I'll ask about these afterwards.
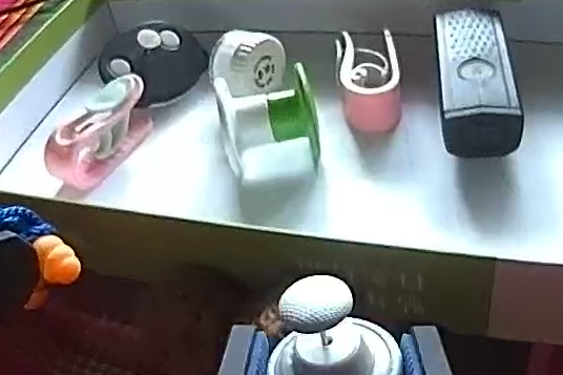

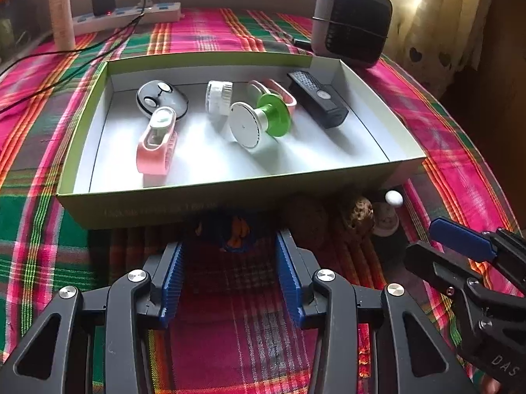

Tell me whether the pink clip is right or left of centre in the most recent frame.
left
